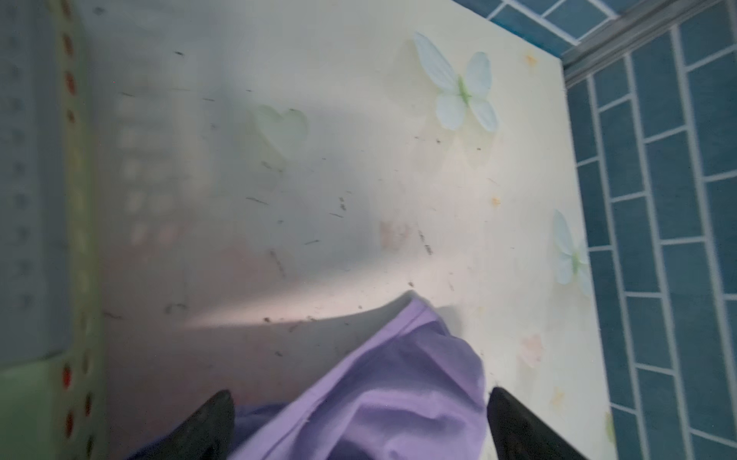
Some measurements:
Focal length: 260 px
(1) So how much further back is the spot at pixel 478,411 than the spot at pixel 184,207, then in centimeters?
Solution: roughly 2.2 cm
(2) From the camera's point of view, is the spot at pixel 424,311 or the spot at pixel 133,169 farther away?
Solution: the spot at pixel 424,311
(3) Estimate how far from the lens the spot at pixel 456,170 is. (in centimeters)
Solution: roughly 23.9 cm
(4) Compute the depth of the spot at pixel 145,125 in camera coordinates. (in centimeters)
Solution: roughly 12.9 cm
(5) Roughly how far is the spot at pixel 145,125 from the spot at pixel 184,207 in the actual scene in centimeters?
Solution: roughly 4.1 cm
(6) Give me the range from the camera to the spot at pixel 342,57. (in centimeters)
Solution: roughly 18.9 cm
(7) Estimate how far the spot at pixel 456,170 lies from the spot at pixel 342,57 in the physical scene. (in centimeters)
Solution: roughly 13.1 cm
